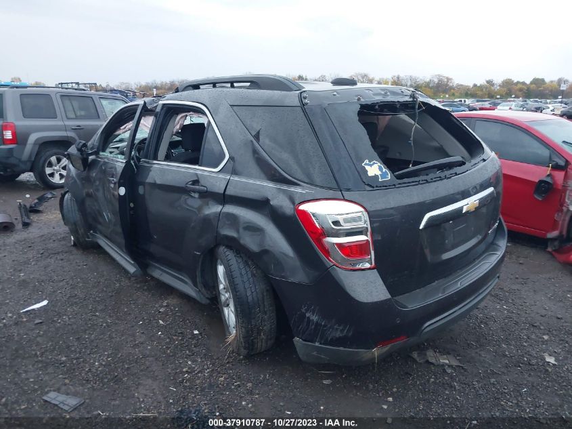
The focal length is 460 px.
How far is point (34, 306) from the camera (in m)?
3.926
